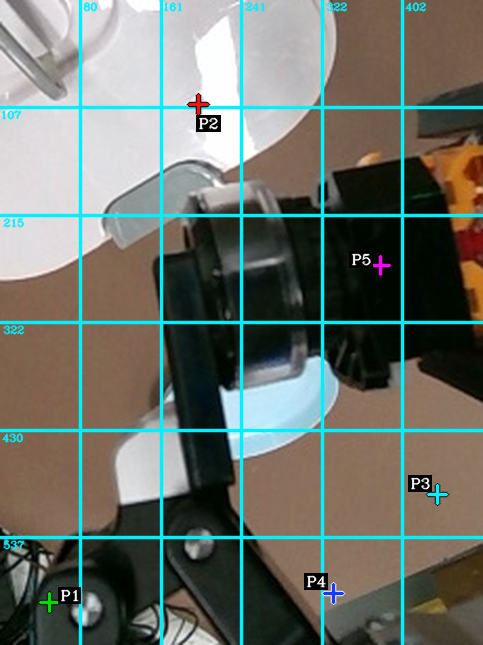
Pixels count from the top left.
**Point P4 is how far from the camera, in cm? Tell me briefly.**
130.8 cm.

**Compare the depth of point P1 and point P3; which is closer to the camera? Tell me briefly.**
Point P1 is closer to the camera.

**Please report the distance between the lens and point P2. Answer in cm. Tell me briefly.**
36.3 cm from the camera.

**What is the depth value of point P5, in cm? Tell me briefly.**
It's 13.0 cm away.

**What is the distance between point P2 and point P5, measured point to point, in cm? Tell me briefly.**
Around 25.3 cm.

